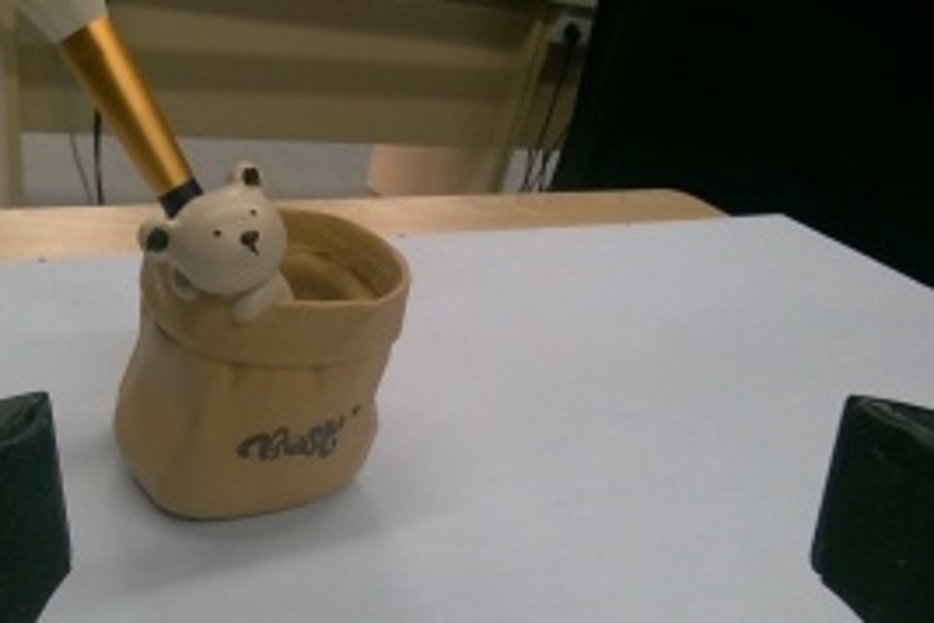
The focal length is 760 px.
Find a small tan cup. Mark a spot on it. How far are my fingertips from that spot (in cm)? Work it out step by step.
Where the fingertips would meet: at (427, 422), depth ≈ 11.2 cm
Small tan cup: at (243, 418), depth ≈ 21.3 cm
Forward = object depth - fingertip depth = 21.3 - 11.2 = 10.1 cm
Right of the fingertips ≈ -4.3 cm
Down from the fingertips ≈ 0.0 cm
Total distance = sqrt(forward^2 + right^2 + down^2) = sqrt(10.1^2 + (-4.3)^2 + 0.0^2) = 11.0 cm
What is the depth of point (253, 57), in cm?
155.9
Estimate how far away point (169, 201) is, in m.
0.21
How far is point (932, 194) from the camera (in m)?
1.01
